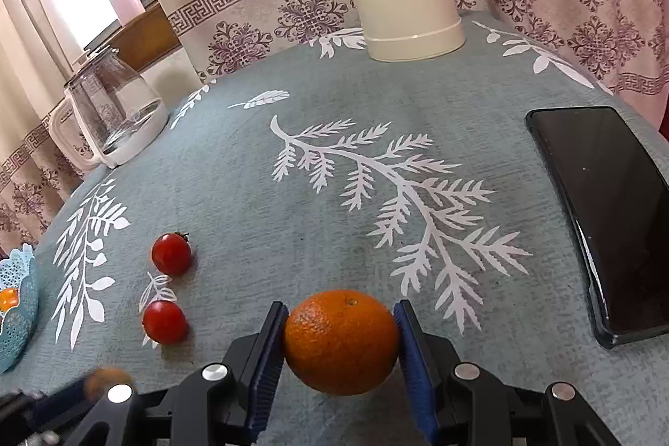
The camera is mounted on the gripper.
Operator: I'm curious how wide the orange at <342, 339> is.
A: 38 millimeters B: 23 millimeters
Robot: A
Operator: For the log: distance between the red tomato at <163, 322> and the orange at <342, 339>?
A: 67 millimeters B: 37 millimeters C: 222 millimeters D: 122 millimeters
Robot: D
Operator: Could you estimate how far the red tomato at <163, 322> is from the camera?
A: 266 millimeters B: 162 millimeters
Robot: B
